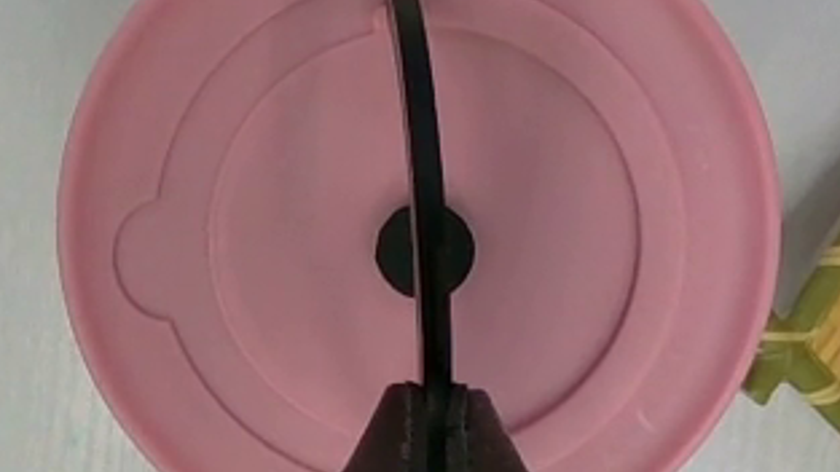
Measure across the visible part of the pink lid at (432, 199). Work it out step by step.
Physical size ≈ 12.4 cm
Opposite edges: (59, 208), (778, 191)
Apparent size = √((778 - 59)² + (208 - 191)²) = 719 px
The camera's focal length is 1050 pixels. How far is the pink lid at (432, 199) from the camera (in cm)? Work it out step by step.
Depth = focal length · physical size / apparent size = 1050 · 12.4 / 719 = 18.1 cm
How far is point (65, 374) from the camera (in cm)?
25.8
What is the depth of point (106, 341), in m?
0.187
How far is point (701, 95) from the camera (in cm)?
17.9
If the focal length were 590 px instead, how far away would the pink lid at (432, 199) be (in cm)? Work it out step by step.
Depth = focal length · physical size / apparent size = 590 · 12.4 / 719 = 10.2 cm
